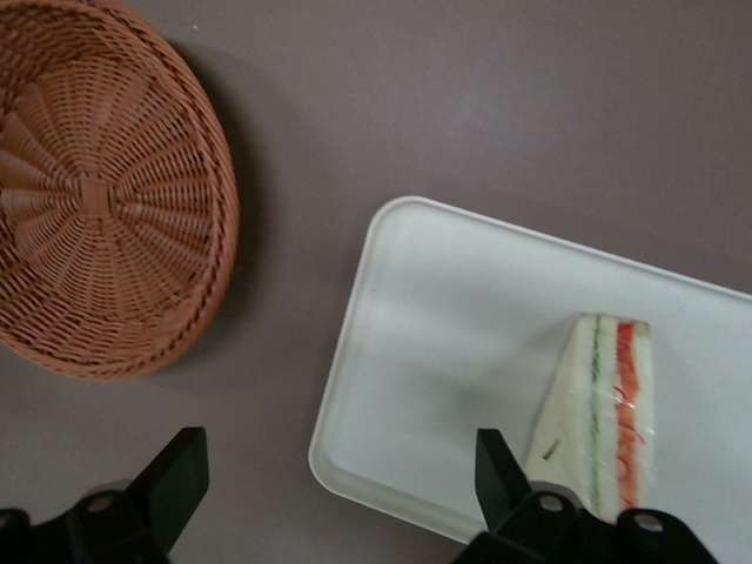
What's the left-right and up-down distance between where the gripper is pointing and the basket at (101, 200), in inches? 8.6 in left, 3.5 in up.
How far forward must the end effector still travel before its fingertips draw level with the sandwich, in inches? About 4.7 in.
The basket — depth, in inches? About 15.0 in.
The sandwich is on the left or the right of the end effector? Right.
